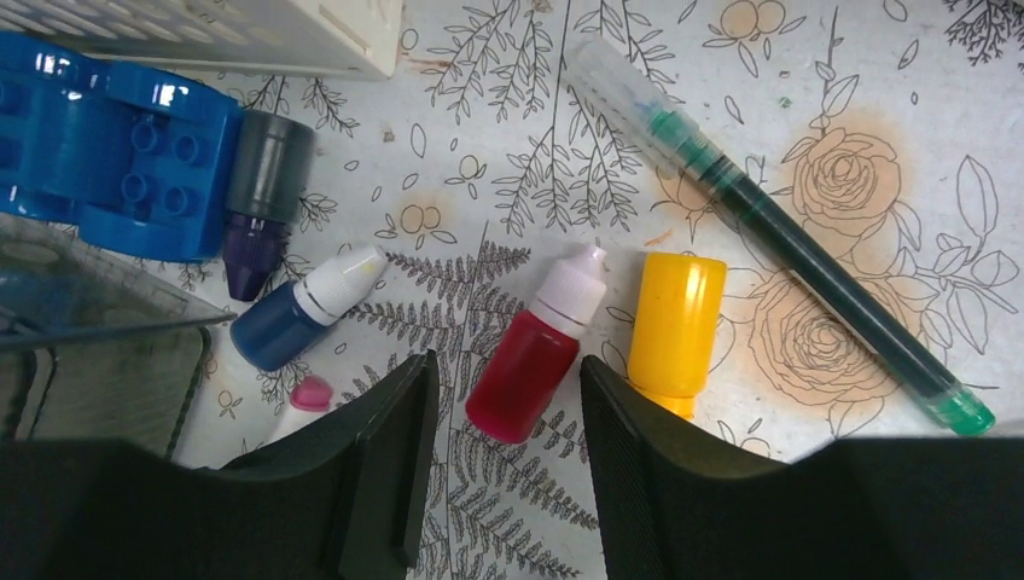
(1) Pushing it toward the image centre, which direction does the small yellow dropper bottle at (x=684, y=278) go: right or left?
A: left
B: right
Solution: A: left
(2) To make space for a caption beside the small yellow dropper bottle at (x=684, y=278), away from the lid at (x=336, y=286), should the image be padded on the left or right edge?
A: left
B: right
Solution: B: right
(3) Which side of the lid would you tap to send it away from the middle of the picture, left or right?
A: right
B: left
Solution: A: right
